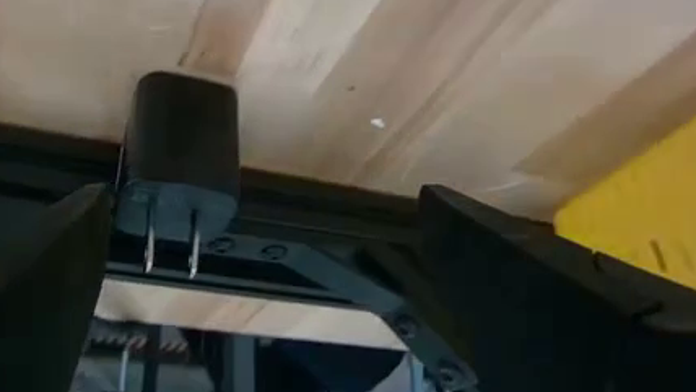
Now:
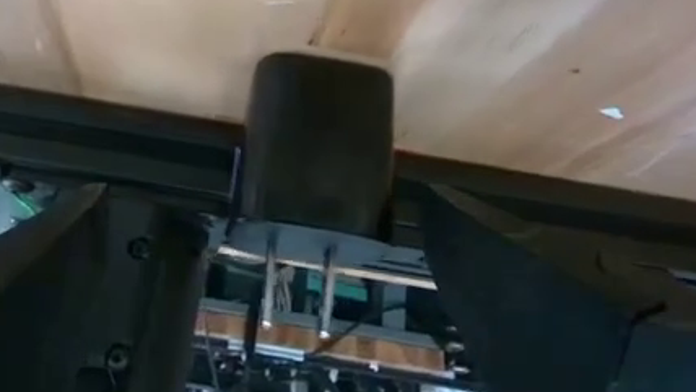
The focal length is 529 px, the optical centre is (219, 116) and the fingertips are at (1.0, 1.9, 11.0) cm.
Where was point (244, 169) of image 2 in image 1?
[128, 162]
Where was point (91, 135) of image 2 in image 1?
out of view
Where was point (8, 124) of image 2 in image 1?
out of view
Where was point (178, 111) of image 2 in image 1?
[64, 129]
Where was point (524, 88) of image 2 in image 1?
[322, 103]
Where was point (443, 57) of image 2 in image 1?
[268, 77]
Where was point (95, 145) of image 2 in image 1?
out of view
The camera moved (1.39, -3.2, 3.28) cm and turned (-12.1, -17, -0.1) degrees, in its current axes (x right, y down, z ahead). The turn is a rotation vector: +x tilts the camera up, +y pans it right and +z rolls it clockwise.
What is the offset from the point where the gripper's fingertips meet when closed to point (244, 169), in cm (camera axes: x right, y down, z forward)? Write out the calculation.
In image 1: (128, 162)
Lens distortion: small
With the camera's turn undone = (128, 162) rotated by (12.1, 17, 0.1) degrees = (287, 49)
Parallax in y = 49 - 169 = -120 px
Pixels from centre = 49 - 116 = -67 px
Depth = (focal length * move down - pixels from centre * move ahead) / parallax = (529 * (-3.2) - (-67) * 3.28) / (-120) = (-1692.8 - (-219.76)) / (-120) = -1473.04 / (-120) = 12.3 cm
Right of the camera = (x - centre x) * depth / focal length = (244 - 219) * 12.3 / 529 = 0.6 cm
Down from the camera = (y - centre y) * depth / focal length = (169 - 116) * 12.3 / 529 = 1.2 cm
From the fingertips = (right, down, depth) - fingertips = (0.6, 1.2, 12.3) - (1.0, 1.9, 11.0) = (-0.4, -0.7, 1.3) cm
If I closed now, would that point be between the fingertips? maybe
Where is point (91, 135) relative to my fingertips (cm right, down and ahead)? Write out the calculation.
In image 1: out of view, so can't triangulate
Estimated depth: about 14.7 cm
Right of the camera = (x - centre x) * depth / focal length = (91 - 219) * 14.7 / 529 = -3.6 cm
Down from the camera = (y - centre y) * depth / focal length = (135 - 116) * 14.7 / 529 = 0.5 cm
From the fingertips = (right, down, depth) - fingertips = (-3.6, 0.5, 14.7) - (1.0, 1.9, 11.0) = (-4.6, -1.4, 3.7) cm
If I closed now, would that point be between the fingertips? no
